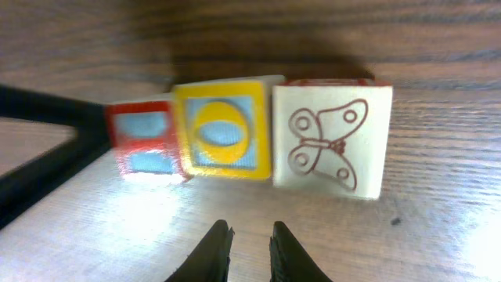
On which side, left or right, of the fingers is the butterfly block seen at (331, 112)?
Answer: Hmm, right.
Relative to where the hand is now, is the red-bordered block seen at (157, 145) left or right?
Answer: From what I can see, left.
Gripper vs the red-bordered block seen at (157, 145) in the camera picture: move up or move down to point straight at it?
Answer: Camera frame says up.
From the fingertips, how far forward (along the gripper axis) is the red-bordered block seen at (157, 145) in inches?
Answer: 0.3 inches along the approach axis.
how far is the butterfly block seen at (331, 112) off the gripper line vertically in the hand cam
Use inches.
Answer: Move 2.0 inches up.
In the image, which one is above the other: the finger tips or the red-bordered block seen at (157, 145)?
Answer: The red-bordered block seen at (157, 145) appears above the finger tips in the image.
